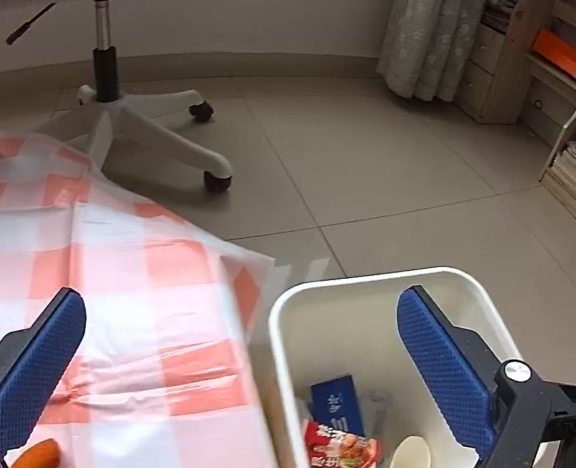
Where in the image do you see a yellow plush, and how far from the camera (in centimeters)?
I can't answer that: there isn't a yellow plush in the photo.
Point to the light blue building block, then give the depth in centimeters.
I can't spot any light blue building block.
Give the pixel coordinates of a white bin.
column 393, row 401
